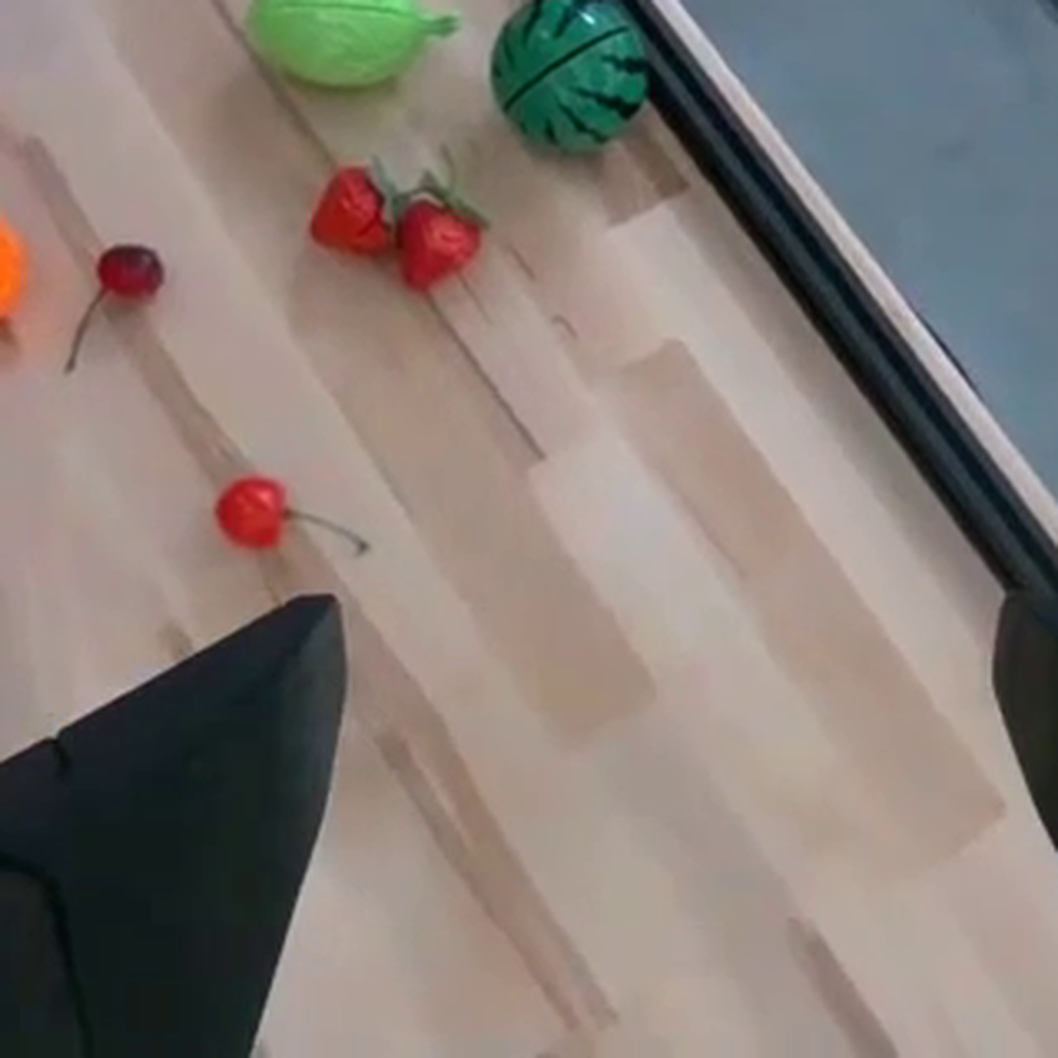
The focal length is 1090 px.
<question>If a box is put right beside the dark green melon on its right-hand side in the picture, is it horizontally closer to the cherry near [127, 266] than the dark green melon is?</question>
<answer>No</answer>
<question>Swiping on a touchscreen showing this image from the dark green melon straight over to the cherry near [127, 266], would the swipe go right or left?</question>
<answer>Left</answer>
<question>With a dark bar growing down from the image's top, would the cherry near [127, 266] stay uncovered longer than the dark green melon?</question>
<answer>Yes</answer>
